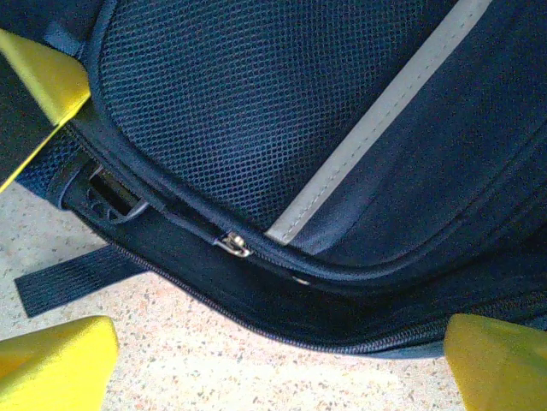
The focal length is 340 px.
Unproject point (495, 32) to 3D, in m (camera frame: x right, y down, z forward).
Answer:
(0.086, -0.069, 0.129)

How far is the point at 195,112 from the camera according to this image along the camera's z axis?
0.449ft

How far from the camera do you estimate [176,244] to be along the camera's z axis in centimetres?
16.5

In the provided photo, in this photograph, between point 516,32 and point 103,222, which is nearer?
point 516,32

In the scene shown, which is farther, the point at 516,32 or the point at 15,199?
the point at 15,199

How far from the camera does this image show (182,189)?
0.454 ft

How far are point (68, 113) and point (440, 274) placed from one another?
6.71 inches

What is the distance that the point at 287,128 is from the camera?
0.134m

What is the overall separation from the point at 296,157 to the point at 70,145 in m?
0.108

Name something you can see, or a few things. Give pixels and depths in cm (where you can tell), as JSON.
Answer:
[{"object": "black strap", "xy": [73, 277], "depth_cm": 22.0}, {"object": "mesh panel", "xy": [232, 112]}]

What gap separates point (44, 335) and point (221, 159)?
0.084 metres

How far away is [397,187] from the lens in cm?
14.3

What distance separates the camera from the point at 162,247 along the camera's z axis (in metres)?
0.165

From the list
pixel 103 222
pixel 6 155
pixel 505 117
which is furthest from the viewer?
pixel 103 222

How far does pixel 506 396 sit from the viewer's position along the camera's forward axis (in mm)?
70

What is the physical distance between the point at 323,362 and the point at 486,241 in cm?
11.5

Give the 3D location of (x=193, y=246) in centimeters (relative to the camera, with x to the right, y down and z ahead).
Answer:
(-4.0, 1.8, 16.4)

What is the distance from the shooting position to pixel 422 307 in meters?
0.141
